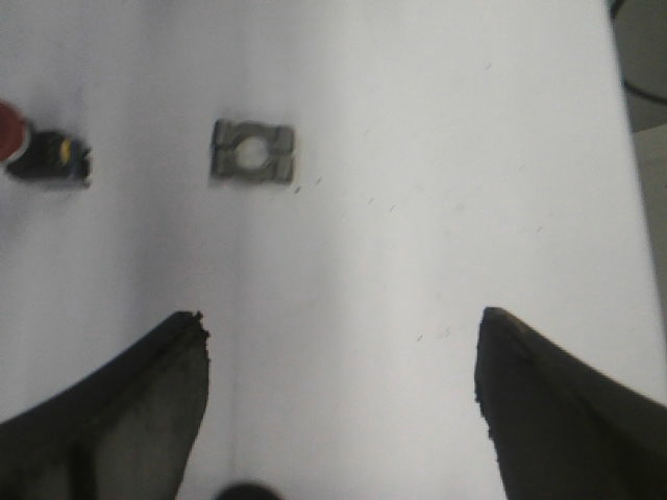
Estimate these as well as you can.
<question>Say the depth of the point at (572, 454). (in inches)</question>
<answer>Depth: 3.0 inches.</answer>
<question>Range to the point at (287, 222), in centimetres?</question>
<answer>32.7 centimetres.</answer>
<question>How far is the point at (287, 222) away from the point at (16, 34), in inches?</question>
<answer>The distance is about 9.5 inches.</answer>
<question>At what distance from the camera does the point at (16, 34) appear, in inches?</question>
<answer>I'd say 14.5 inches.</answer>
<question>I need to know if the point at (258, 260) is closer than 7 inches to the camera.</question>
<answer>no</answer>
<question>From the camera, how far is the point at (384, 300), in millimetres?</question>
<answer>Around 314 millimetres.</answer>
